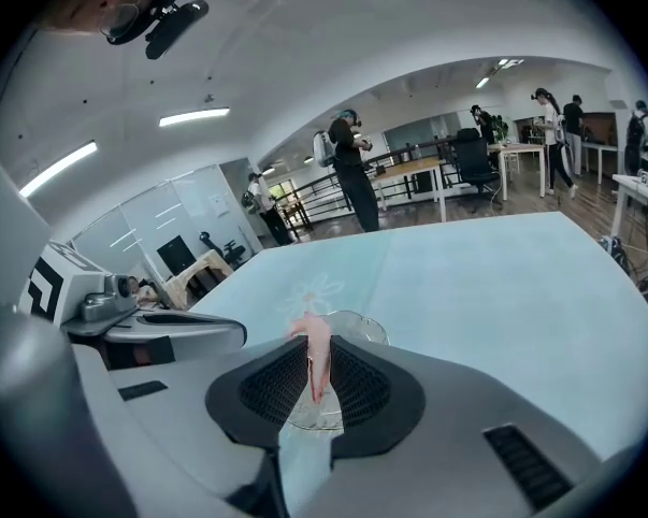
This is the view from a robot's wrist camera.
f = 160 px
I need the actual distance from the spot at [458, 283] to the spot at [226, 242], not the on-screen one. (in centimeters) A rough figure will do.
approx. 364 cm
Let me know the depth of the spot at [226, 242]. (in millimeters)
approx. 3060 mm
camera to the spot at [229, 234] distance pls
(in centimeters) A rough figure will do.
approx. 311 cm
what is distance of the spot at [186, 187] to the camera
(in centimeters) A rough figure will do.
approx. 240 cm
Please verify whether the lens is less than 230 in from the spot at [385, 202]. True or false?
true
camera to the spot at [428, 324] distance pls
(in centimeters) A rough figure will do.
approx. 19 cm
